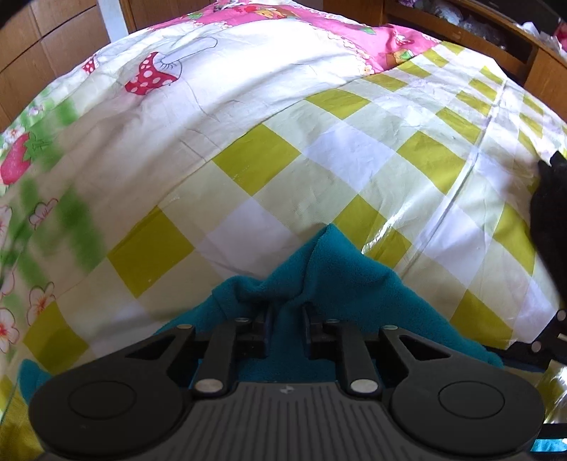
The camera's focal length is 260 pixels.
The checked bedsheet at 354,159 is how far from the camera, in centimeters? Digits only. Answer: 19.4
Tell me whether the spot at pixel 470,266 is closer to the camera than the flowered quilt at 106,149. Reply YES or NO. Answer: YES
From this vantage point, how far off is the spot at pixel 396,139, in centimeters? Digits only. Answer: 20.3
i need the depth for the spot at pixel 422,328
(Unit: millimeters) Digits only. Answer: 122
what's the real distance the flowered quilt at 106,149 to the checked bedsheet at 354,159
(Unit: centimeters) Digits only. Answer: 22.4
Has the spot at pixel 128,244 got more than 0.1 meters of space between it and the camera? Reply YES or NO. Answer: YES
